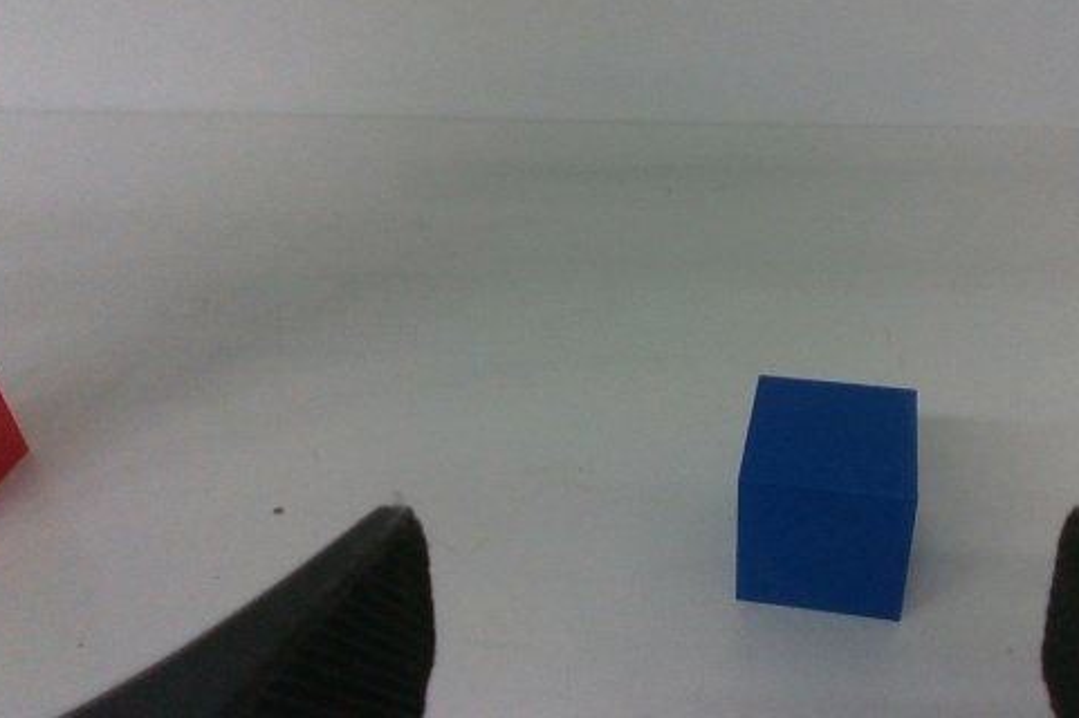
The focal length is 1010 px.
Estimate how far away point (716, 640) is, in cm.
30.3
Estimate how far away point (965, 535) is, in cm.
33.9
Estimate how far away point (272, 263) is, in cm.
48.1
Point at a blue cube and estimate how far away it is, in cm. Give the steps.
Position in the image: (824, 496)
Opposite edges: (816, 609), (838, 383)
Apparent size = √((838 − 816)² + (609 − 383)²) = 227 px
Physical size ≈ 6.8 cm
Distance from the camera = focal length × physical size ÷ apparent size = 1010 × 6.8 ÷ 227 = 30.3 cm
